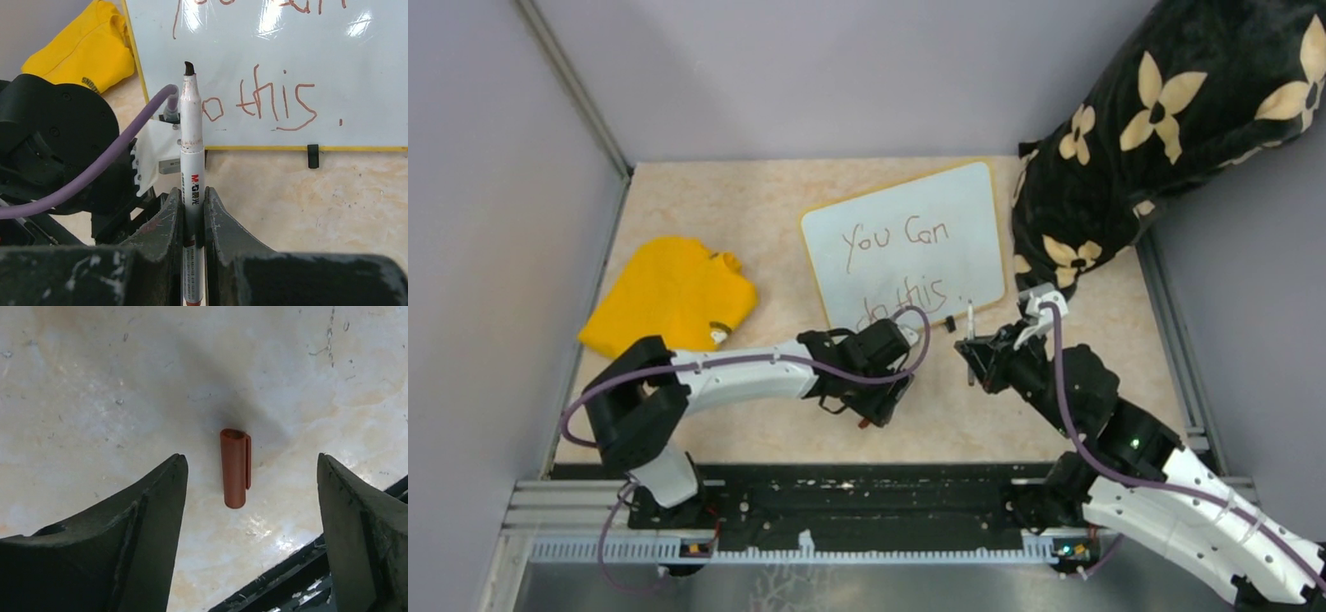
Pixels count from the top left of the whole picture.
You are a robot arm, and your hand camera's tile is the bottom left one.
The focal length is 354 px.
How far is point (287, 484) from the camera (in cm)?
18.5
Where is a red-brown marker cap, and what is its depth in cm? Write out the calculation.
Location: (235, 478)
Edges: (222, 469), (252, 467)
Size in pixels = sqrt((252 - 222)**2 + (469 - 467)**2) = 30 px
Actual size ~ 1.5 cm
Depth = focal length * actual size / size in pixels = 354 * 1.5 / 30 = 17.7 cm
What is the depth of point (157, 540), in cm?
10.2
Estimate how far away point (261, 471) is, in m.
0.18
